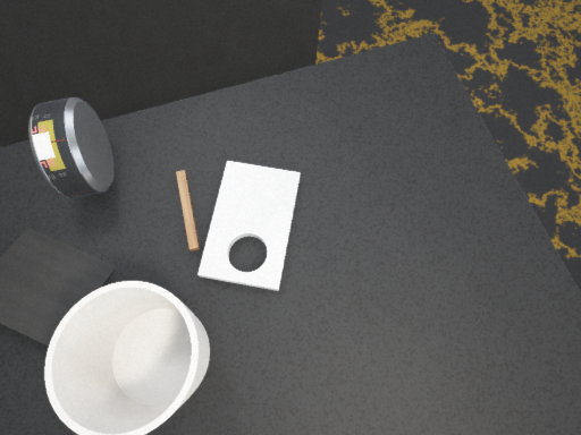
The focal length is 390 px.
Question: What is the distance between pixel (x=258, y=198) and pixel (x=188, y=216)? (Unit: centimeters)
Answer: 6.7 centimeters

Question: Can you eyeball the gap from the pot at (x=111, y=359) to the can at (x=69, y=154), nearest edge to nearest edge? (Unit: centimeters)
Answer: 10.1 centimeters

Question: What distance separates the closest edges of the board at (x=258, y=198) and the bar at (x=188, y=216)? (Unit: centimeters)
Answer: 0.6 centimeters

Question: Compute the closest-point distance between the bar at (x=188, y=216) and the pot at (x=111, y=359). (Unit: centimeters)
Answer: 4.9 centimeters

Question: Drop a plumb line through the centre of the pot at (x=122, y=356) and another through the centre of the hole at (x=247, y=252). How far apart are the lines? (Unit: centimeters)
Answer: 11.4 centimeters

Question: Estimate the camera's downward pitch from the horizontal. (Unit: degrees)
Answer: 71°

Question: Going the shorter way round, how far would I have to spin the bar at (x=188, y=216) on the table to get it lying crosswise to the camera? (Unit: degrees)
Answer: 76°

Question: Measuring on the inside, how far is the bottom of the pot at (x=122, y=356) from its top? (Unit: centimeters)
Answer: 7.6 centimeters

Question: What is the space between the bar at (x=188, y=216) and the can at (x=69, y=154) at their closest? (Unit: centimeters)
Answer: 6.0 centimeters

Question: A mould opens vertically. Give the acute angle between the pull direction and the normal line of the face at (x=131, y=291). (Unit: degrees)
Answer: 84°

